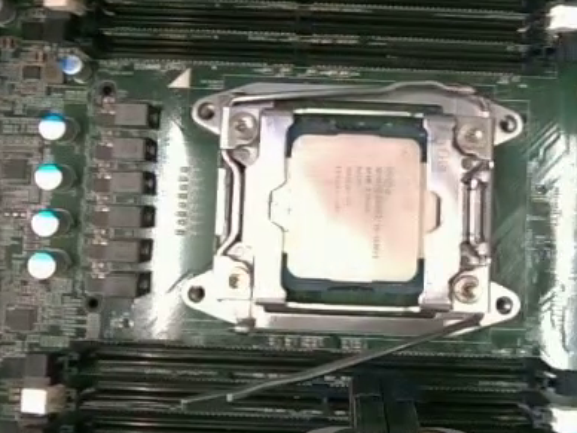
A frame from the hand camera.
Relative to the camera, the point at 333,207 sits at a depth of 18 cm.
Relative to the camera, the point at 501,91 sits at a depth of 18 cm.
Relative to the camera, the point at 265,6 sits at a depth of 19 cm.
Relative to the camera, the point at 109,278 sits at a depth of 18 cm.
Relative to the camera, the point at 397,249 sits at a depth of 18 cm.
Relative to the camera, the point at 460,26 sits at a depth of 18 cm.
The point at 60,432 has a depth from the camera of 18 cm.
Measured in 3D, the distance from the point at 60,432 to the point at 501,91 is 17 cm.
